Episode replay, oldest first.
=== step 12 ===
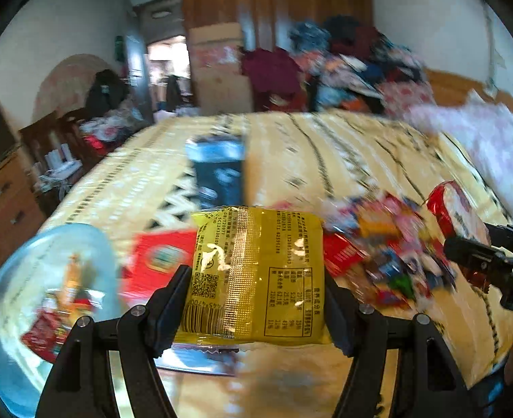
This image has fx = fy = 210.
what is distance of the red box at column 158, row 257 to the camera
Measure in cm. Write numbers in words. seventeen centimetres
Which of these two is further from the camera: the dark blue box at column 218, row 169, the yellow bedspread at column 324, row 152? the yellow bedspread
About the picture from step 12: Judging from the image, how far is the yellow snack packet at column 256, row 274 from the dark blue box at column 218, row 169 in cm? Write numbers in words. twenty-eight centimetres
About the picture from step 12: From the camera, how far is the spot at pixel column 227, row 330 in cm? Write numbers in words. eight centimetres
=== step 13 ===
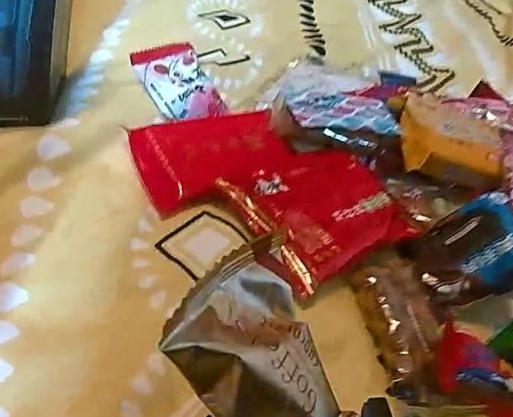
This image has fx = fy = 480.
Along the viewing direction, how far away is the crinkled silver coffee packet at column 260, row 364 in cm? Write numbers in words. nine centimetres
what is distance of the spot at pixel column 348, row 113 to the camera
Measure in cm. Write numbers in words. twenty-nine centimetres
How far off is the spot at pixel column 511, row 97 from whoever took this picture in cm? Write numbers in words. forty-eight centimetres
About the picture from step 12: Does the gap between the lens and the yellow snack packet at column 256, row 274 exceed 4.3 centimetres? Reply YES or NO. YES
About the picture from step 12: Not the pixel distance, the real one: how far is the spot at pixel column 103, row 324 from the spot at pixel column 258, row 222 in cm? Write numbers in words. nine centimetres
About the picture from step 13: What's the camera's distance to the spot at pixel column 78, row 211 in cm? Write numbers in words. twenty-three centimetres
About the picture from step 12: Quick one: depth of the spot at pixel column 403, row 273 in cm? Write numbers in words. twenty-nine centimetres
